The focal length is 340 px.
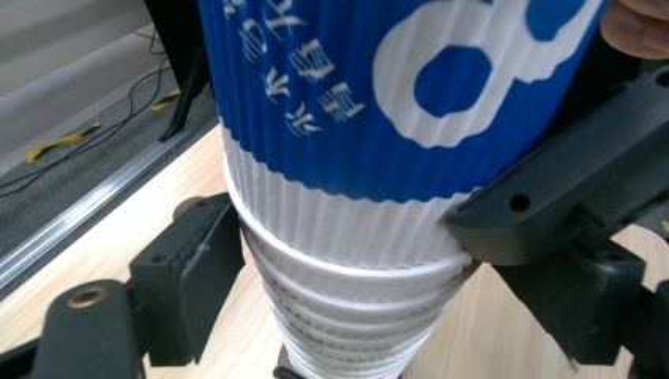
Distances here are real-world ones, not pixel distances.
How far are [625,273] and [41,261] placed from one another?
55.70 inches

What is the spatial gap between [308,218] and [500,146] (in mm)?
40

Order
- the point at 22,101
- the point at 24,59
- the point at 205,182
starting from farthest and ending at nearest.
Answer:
the point at 22,101
the point at 24,59
the point at 205,182

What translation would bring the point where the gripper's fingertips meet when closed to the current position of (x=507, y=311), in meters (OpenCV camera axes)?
(0.164, 0.116, 0.230)

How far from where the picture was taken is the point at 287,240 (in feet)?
0.231

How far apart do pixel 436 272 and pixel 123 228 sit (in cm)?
41.0

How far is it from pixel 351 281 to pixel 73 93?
2.059 m

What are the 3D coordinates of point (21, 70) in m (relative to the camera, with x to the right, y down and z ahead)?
(-1.254, -0.478, 1.360)

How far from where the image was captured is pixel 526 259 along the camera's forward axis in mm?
65

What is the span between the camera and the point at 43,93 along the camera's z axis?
63.27 inches

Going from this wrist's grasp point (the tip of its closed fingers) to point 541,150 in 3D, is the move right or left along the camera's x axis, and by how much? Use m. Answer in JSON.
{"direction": "right", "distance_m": 0.026}

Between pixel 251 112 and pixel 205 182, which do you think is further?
pixel 205 182

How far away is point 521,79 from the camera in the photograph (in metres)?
0.052

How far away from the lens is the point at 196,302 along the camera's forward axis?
0.071 meters

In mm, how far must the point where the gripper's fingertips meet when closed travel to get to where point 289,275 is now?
42

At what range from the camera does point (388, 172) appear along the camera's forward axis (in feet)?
0.202

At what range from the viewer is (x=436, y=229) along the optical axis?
0.240ft

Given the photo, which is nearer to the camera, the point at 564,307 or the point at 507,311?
the point at 564,307

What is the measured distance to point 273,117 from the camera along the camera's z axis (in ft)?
0.203

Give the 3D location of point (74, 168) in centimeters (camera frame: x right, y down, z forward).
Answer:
(-102.4, -8.5, 133.7)

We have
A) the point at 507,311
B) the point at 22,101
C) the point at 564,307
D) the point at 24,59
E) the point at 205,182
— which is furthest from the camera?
the point at 22,101

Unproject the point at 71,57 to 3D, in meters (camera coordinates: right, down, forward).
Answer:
(-1.160, -0.582, 1.495)

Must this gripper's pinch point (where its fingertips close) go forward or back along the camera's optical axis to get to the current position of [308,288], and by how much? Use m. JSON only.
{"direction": "back", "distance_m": 0.035}

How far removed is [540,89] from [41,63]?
75.26 inches

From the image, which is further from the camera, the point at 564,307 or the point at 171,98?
the point at 171,98

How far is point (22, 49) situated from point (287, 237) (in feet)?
6.039

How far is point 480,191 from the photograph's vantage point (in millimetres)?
65
